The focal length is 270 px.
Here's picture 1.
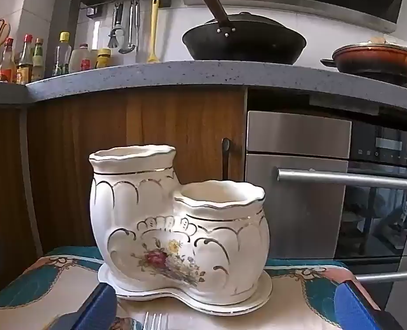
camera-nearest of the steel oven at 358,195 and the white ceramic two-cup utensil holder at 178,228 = the white ceramic two-cup utensil holder
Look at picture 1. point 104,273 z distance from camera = 265mm
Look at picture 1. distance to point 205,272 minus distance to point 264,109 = -286mm
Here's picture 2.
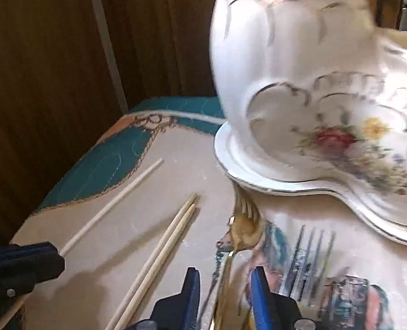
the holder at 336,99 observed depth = 112mm
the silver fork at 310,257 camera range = 144mm
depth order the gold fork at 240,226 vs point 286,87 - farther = the gold fork at 240,226
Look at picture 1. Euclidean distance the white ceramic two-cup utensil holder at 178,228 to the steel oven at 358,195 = 418mm
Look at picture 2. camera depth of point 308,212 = 168mm
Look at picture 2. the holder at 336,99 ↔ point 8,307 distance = 192mm
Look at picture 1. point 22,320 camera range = 196mm
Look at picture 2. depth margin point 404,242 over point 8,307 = 22mm
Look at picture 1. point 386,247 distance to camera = 484mm
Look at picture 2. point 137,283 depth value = 145mm
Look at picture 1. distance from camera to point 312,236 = 494mm
